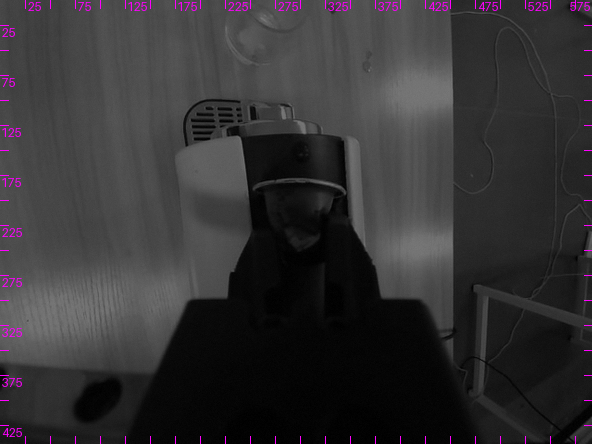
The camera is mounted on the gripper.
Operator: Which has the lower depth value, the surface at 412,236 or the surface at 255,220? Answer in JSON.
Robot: {"value": "surface at 255,220"}
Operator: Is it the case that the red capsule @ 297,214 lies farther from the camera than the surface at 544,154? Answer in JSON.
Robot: {"value": false}
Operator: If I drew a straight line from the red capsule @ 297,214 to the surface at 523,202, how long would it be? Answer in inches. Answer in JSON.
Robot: {"value_in": 85.2}
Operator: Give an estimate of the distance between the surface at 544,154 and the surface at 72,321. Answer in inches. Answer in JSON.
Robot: {"value_in": 96.2}
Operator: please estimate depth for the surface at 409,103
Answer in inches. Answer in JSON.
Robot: {"value_in": 16.1}
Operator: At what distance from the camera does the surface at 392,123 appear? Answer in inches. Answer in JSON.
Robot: {"value_in": 15.8}
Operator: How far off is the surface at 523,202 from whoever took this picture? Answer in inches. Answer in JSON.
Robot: {"value_in": 68.6}
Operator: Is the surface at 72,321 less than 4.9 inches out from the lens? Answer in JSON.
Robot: {"value": false}
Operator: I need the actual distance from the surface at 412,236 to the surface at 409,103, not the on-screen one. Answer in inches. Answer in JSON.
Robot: {"value_in": 8.0}
